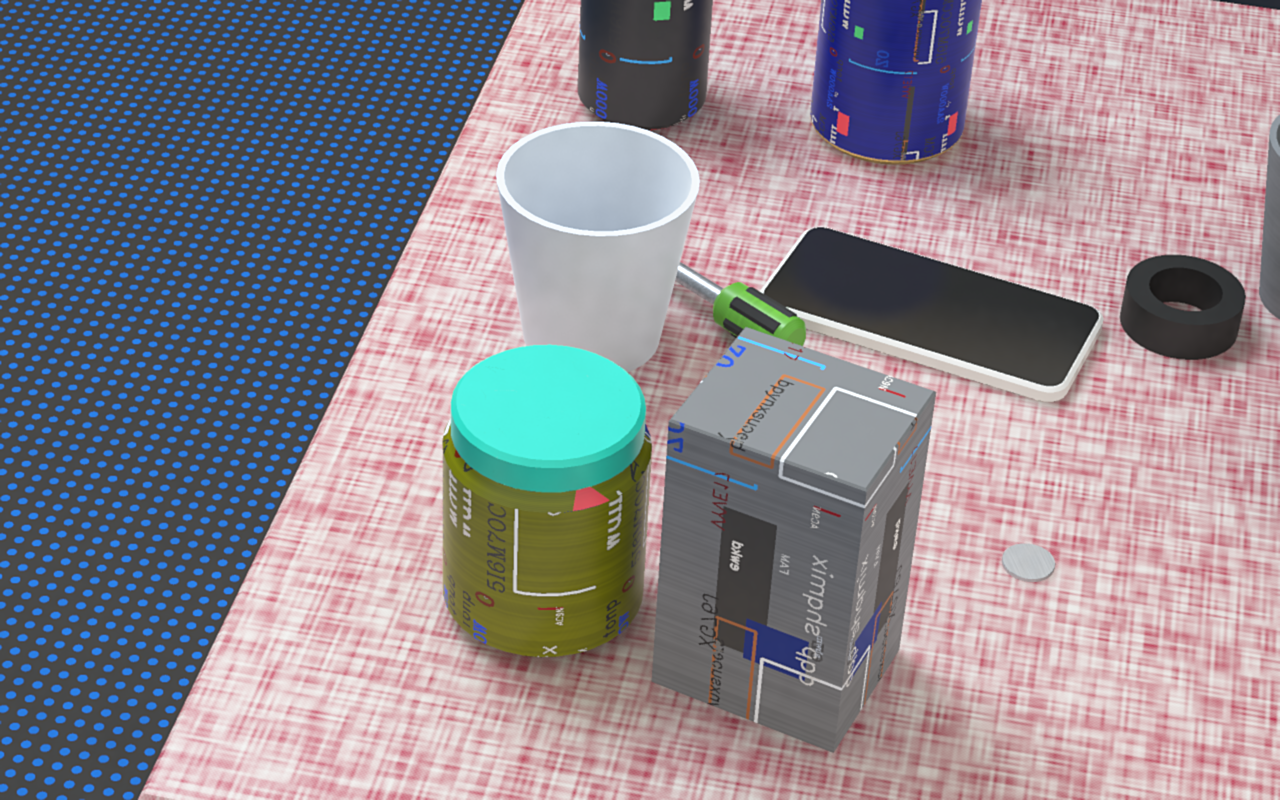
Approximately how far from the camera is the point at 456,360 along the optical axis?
3.768ft

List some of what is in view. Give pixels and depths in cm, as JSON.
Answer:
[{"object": "coin", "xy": [1028, 562], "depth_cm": 106.1}, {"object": "jar", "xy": [545, 500], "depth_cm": 95.9}]

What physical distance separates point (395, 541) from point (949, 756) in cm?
23.3

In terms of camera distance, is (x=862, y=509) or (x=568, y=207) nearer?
(x=862, y=509)

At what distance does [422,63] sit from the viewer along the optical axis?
8.629 ft

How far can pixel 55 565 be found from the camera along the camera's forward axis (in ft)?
6.725

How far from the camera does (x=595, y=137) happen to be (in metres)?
1.148

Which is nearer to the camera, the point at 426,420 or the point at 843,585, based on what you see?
the point at 843,585

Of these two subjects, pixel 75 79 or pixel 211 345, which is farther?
pixel 75 79

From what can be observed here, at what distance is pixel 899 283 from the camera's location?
3.910 ft

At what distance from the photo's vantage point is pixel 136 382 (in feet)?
7.303

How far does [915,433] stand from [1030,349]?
23.7 centimetres

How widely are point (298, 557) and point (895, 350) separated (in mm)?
278

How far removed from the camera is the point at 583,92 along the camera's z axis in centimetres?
129.5

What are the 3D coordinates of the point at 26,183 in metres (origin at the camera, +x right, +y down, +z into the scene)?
(-0.552, -0.195, 2.442)

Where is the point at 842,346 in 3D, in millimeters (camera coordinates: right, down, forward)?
(87, -23, 1168)

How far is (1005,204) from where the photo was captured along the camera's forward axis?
125.8 centimetres

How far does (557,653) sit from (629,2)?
368 millimetres
